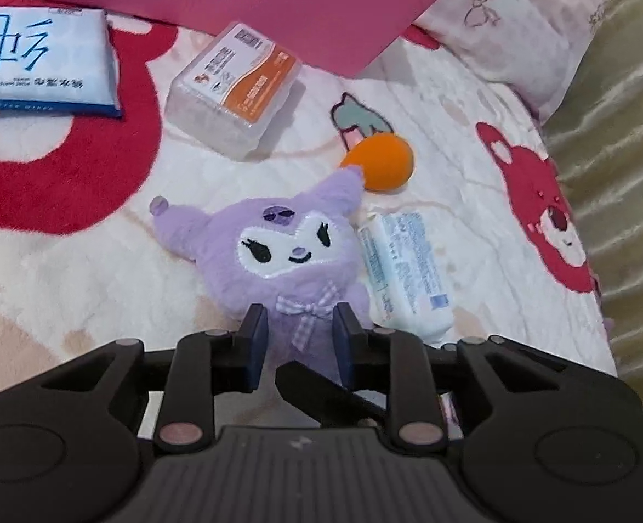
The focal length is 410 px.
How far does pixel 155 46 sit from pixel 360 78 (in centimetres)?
18.0

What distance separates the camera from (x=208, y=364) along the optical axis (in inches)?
3.50

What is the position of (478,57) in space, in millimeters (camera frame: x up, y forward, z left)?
(271, 480, -219)

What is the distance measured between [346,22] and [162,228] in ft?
0.660

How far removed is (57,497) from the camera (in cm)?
4.2

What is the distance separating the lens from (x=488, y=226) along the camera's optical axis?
353 mm

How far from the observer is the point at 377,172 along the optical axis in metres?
0.269

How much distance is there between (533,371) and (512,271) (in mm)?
293

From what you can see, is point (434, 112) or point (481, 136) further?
point (481, 136)

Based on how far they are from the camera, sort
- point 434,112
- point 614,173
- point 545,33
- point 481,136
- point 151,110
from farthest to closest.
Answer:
point 614,173
point 545,33
point 481,136
point 434,112
point 151,110

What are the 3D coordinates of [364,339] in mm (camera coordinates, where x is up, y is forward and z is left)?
(-23, 117, -12)

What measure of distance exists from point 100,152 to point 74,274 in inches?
2.67

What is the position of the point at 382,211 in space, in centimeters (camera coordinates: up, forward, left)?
(3.4, 28.0, -4.3)

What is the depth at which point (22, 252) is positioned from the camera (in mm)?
140

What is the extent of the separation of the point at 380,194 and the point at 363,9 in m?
0.136

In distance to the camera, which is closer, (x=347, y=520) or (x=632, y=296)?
(x=347, y=520)

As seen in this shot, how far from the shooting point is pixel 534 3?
0.428 m

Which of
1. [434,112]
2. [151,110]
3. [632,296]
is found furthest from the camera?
[632,296]

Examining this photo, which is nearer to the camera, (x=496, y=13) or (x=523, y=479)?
(x=523, y=479)

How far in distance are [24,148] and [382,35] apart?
10.23 inches

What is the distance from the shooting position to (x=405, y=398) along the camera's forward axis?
0.250 ft

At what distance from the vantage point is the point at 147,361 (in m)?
0.093

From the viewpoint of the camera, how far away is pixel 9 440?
0.162 feet
